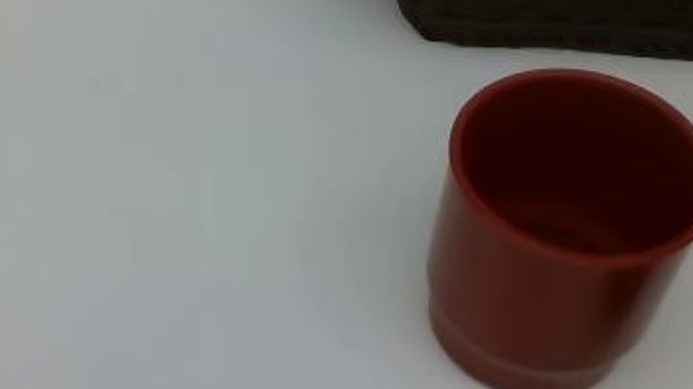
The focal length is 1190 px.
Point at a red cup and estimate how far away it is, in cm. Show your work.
Location: (579, 198)
Edge pixels: (463, 368), (633, 86)
Apparent span = sqrt((633 - 463)^2 + (368 - 86)^2) = 329 px
Real span ≈ 10.9 cm
Distance from the camera = focal length * real span / apparent span = 1190 * 10.9 / 329 = 39.4 cm
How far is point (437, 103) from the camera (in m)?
0.50
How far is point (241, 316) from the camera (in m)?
0.43
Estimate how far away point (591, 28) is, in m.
0.50
